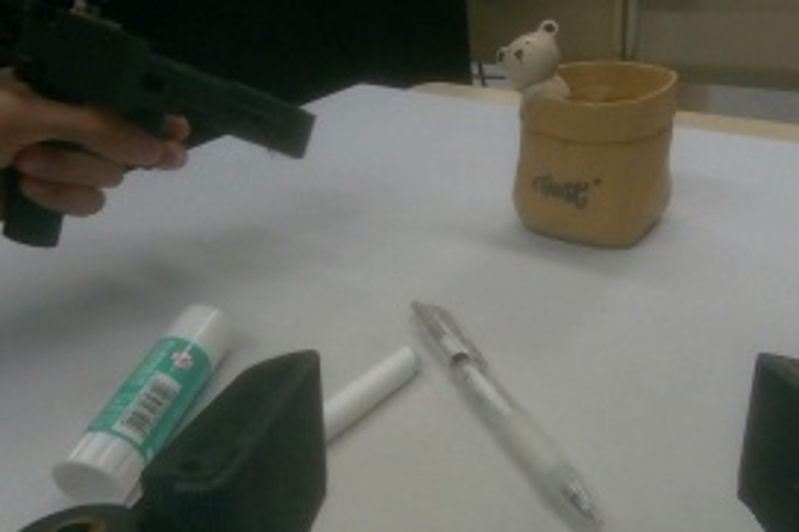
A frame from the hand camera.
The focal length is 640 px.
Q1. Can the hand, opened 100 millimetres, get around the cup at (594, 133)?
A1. yes

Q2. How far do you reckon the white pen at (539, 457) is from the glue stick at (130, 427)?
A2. 147 millimetres

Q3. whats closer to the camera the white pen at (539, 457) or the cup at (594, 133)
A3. the white pen

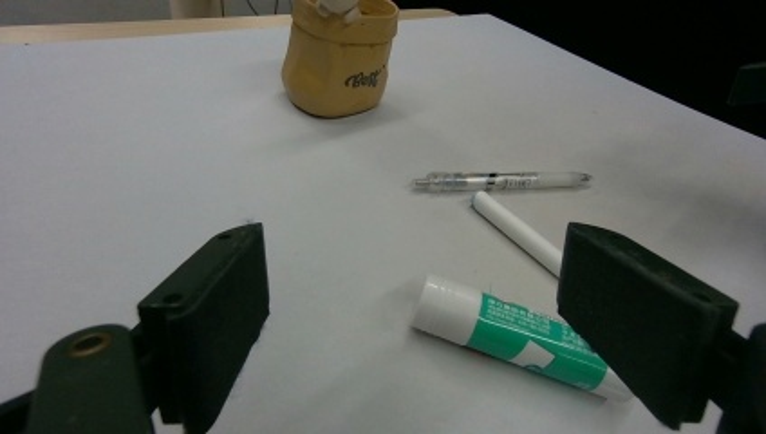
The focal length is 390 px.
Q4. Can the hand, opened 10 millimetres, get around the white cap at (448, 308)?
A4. no

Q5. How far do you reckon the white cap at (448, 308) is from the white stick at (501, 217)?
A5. 93 millimetres

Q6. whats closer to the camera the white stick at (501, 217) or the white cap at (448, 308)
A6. the white cap

